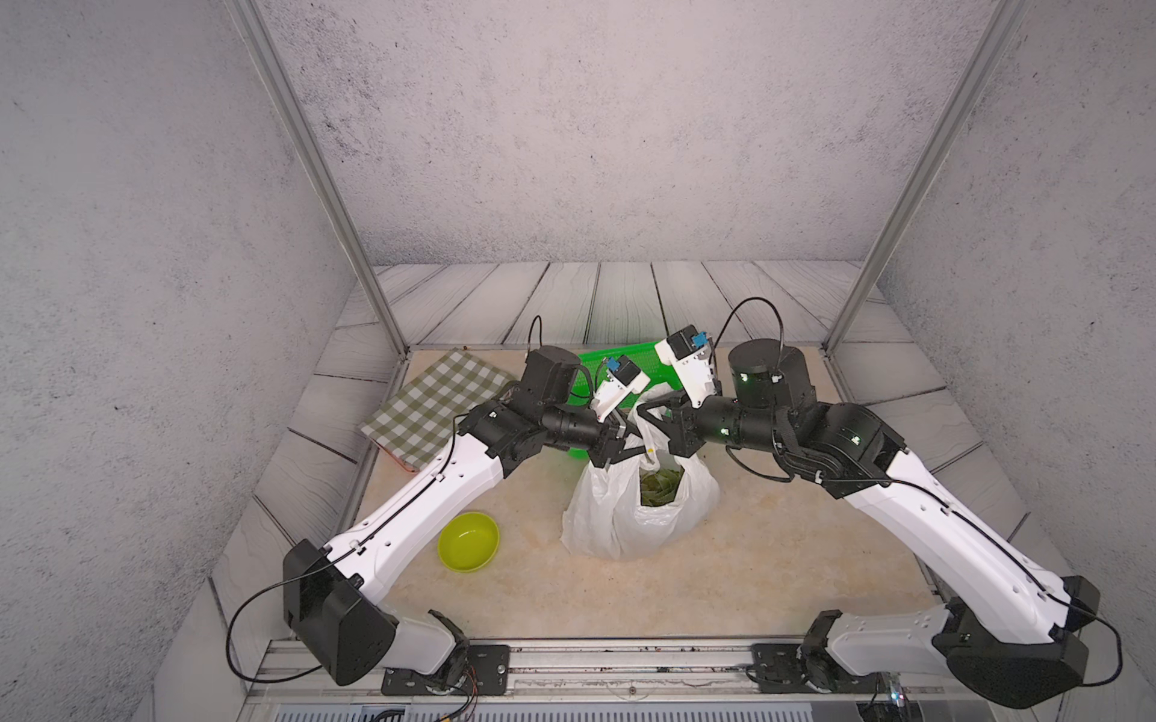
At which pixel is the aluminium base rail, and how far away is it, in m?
(718, 670), 0.760 m
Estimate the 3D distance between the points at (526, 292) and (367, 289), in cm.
37.6
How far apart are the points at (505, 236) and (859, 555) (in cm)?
98.3
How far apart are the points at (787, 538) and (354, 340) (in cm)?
102.8
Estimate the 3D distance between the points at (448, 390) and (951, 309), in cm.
108.9
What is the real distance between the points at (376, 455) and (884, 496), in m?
0.986
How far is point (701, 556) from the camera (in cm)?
87.3
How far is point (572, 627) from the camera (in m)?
0.798
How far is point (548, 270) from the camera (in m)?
1.097
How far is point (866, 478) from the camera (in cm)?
40.6
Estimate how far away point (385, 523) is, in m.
0.441
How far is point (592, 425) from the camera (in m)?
0.614
